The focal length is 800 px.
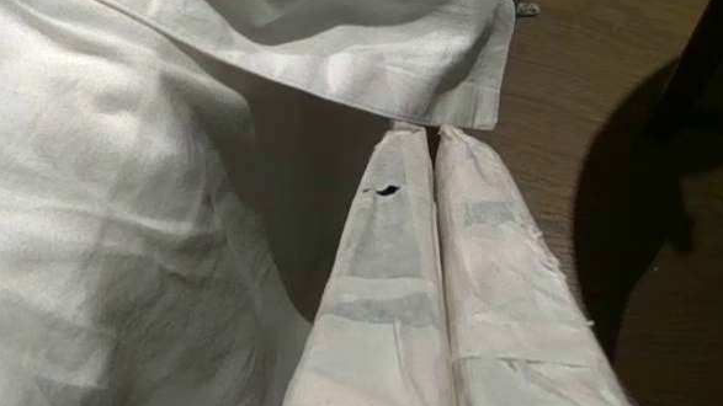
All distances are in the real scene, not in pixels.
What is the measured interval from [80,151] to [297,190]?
108 millimetres

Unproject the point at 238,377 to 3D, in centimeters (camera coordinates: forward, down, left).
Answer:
(26.5, 5.8, 4.1)

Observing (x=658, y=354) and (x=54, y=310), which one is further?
(x=658, y=354)

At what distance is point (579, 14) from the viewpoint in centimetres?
89.0

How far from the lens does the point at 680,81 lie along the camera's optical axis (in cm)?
71.0

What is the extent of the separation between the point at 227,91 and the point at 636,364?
0.611 m

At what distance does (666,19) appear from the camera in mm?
876

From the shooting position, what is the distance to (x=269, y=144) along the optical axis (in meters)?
0.251

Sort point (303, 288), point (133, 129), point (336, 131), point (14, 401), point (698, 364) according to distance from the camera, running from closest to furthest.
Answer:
point (14, 401), point (133, 129), point (336, 131), point (303, 288), point (698, 364)

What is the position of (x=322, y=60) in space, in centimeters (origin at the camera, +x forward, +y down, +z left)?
(22.9, -4.1, 1.1)

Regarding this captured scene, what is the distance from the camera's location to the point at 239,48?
0.219 m

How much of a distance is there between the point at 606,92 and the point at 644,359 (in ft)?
0.937

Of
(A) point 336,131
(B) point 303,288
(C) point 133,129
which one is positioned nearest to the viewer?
(C) point 133,129

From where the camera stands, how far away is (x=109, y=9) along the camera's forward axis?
0.664 ft

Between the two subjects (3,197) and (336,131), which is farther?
(336,131)

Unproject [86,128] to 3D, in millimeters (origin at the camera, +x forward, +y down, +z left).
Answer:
(194, -18, 67)

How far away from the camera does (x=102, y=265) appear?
18.9 centimetres

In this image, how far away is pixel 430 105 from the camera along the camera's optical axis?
249 mm

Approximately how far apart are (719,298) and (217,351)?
62.8cm

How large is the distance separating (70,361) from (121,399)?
0.080 ft

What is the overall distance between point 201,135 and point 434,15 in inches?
3.18

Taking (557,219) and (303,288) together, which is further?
(557,219)

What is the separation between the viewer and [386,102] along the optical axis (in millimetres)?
236
